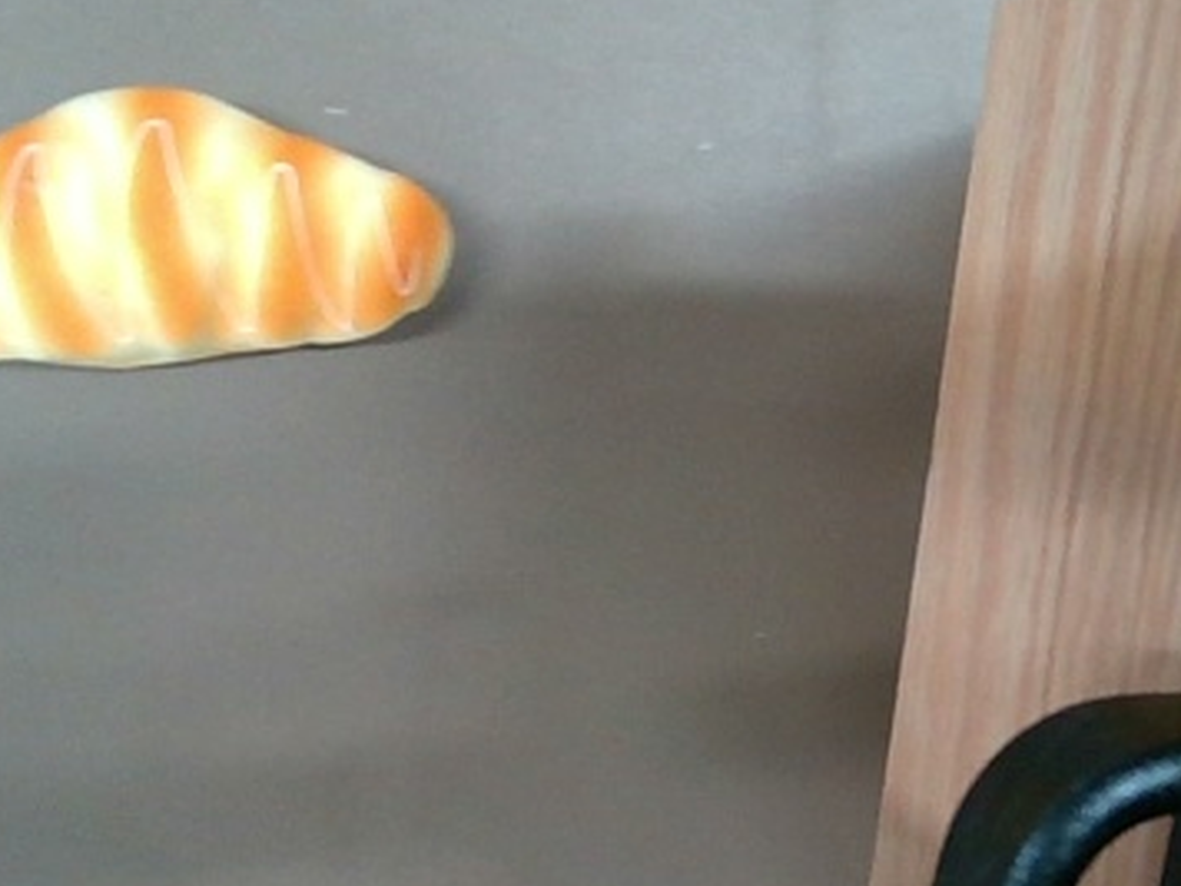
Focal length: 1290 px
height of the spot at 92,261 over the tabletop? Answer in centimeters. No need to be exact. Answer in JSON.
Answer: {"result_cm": 4}
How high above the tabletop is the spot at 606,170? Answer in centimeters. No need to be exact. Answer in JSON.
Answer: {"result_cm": 0}
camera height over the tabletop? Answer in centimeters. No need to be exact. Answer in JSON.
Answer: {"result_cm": 36}
